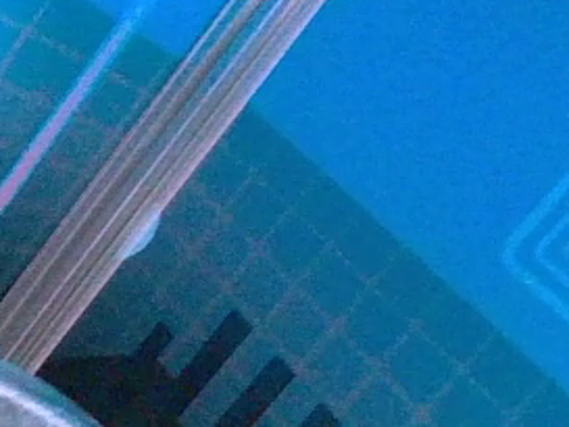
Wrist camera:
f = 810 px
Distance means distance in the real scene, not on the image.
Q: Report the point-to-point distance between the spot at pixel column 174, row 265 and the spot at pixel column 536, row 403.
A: roughly 0.256 m
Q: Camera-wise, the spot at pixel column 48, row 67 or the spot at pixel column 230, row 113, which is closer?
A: the spot at pixel column 48, row 67
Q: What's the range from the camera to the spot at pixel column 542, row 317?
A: roughly 0.452 m
